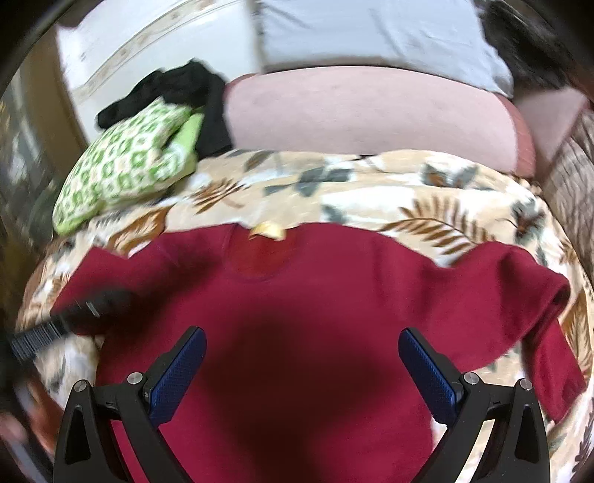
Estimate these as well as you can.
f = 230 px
How far back from the lens is point (338, 220)?
Options: 3.3 in | 6.3 in | 11.7 in
Answer: 11.7 in
How far back from the lens is point (374, 444)?
Options: 2.4 in | 5.0 in | 1.2 in | 0.6 in
Answer: 5.0 in
How far back from the lens is point (432, 164)?
Options: 9.1 in | 12.8 in | 25.7 in | 18.2 in
Answer: 12.8 in
How far back from the lens is point (193, 195)?
Options: 4.7 in | 8.9 in | 2.5 in | 16.5 in
Answer: 16.5 in
